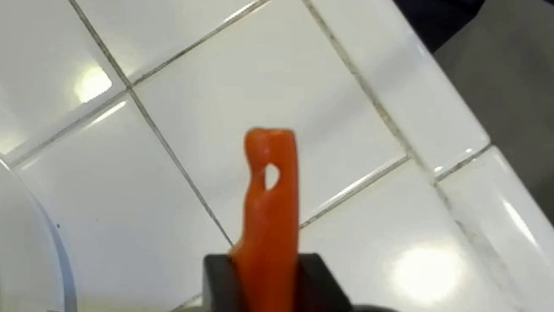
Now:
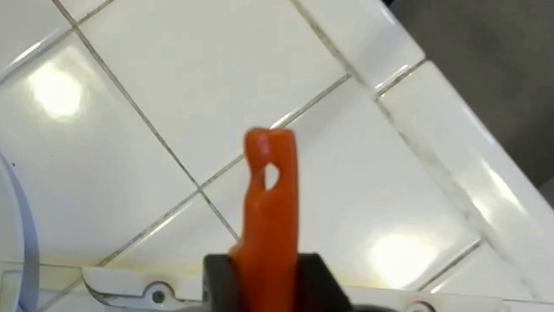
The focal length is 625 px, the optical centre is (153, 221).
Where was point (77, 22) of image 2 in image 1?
[131, 83]
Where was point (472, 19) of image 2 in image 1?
[526, 44]
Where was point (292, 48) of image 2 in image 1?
[350, 123]
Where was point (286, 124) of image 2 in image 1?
[341, 199]
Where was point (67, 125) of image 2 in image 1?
[114, 188]
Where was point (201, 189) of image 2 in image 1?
hidden
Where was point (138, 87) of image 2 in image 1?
[188, 154]
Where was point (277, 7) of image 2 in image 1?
[337, 79]
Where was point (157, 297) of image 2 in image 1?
out of view
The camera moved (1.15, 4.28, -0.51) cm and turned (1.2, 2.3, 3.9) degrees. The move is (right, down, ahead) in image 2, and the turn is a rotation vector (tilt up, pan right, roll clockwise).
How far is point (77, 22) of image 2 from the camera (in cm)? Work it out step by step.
Match in image 1: (131, 83)
Lens distortion: small
Without the rotation = (131, 83) rotated by (-1.2, -2.3, -3.9) degrees = (97, 99)
Parallax in y = 99 − 22 = 77 px
Pixels from centre = 99 − 221 = -122 px
Depth = (focal length × move down − pixels from centre × move ahead) / parallax = (625 × 4.28 − (-122) × (-0.51)) / 77 = (2675 − 62.22) / 77 = 2612.78 / 77 = 33.9 cm
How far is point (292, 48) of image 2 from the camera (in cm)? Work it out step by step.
Match in image 1: (350, 123)
Lens distortion: small
Without the rotation = (350, 123) rotated by (-1.2, -2.3, -3.9) degrees = (316, 125)
Parallax in y = 125 − 48 = 77 px
Pixels from centre = 125 − 221 = -96 px
Depth = (focal length × move down − pixels from centre × move ahead) / parallax = (625 × 4.28 − (-96) × (-0.51)) / 77 = (2675 − 48.96) / 77 = 2626.04 / 77 = 34.1 cm
